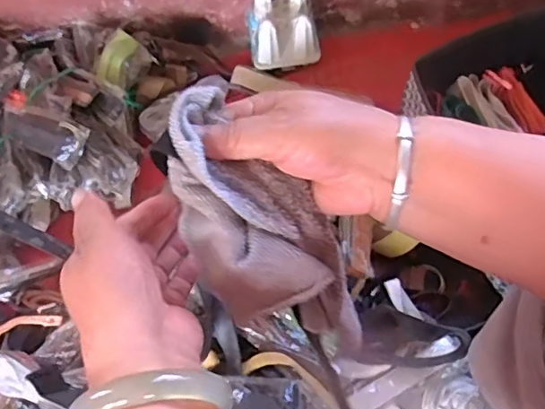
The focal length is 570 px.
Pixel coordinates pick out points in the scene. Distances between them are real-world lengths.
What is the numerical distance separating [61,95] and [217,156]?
26.94 inches

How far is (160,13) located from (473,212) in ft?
2.96

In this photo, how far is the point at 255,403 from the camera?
63.3 centimetres

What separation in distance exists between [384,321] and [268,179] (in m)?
0.38

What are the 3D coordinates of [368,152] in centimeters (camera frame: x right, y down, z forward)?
(5.1, -2.7, 30.2)

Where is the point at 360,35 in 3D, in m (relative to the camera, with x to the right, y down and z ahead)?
(0.180, -0.344, 1.163)

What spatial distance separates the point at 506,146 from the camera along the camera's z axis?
0.31m

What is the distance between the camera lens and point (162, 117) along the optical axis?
986 millimetres

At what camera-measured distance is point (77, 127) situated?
85.7 cm

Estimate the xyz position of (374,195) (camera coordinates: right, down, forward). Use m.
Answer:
(0.057, -0.005, 0.319)

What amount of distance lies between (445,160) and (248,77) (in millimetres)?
769

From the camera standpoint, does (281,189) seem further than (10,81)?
No

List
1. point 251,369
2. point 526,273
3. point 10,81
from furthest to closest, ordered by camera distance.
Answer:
point 10,81 > point 251,369 > point 526,273

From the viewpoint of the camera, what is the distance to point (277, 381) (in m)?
0.66

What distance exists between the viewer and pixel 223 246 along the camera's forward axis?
306mm

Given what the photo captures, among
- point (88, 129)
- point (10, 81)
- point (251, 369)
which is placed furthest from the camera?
point (10, 81)

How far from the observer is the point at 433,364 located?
0.68m

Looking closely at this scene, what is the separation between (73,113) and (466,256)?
73.8 centimetres

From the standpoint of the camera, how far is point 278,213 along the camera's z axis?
1.036ft

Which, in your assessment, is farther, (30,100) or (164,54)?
(164,54)

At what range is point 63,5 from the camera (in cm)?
103.1

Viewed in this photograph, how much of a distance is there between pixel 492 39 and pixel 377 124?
2.285ft
